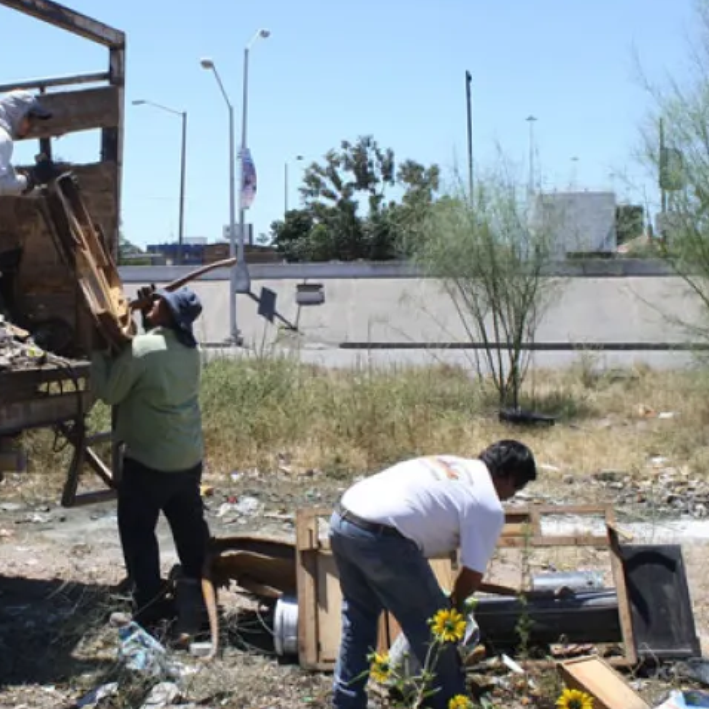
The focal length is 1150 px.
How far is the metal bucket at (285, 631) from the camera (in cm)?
525.8
